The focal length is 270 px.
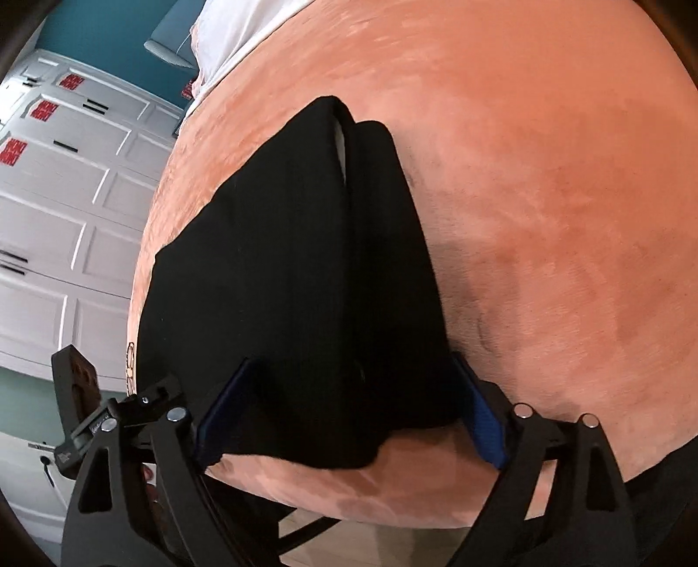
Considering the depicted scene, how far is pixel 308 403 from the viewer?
10.0 centimetres

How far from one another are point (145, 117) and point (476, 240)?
7.425ft

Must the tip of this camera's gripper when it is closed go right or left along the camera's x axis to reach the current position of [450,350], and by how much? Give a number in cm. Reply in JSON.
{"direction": "right", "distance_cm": 4.1}

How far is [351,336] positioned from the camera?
0.098m

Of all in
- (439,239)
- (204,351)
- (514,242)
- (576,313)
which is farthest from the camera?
(204,351)

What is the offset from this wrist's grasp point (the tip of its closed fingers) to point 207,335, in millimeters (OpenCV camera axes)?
(-95, -2, 33)

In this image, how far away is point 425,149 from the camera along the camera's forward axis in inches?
5.47

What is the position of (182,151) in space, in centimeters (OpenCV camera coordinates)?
(-51.4, -41.8, 65.0)

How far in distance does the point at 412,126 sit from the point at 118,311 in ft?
4.635

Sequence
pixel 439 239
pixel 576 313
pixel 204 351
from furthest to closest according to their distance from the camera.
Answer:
1. pixel 204 351
2. pixel 439 239
3. pixel 576 313

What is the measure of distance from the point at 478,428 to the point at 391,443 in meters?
0.056

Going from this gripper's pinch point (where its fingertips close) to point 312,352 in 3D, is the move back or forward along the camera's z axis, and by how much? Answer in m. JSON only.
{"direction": "back", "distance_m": 0.029}

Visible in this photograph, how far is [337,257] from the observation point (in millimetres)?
100

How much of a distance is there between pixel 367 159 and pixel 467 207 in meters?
0.056

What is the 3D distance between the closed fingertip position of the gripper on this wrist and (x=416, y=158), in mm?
119

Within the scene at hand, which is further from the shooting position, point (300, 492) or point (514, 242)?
point (300, 492)

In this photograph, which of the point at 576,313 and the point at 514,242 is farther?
the point at 514,242

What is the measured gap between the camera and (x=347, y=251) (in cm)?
10.0

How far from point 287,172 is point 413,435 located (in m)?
0.139

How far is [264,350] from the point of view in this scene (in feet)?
0.375

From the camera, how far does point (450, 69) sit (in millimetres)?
140

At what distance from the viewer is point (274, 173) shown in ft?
0.415

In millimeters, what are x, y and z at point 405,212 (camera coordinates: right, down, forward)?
(27, -33, 118)

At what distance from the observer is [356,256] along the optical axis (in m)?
0.105

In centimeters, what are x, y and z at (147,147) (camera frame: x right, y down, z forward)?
(-134.7, -93.2, 125.9)

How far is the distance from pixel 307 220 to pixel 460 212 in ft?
0.236

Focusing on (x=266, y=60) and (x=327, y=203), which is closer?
(x=327, y=203)
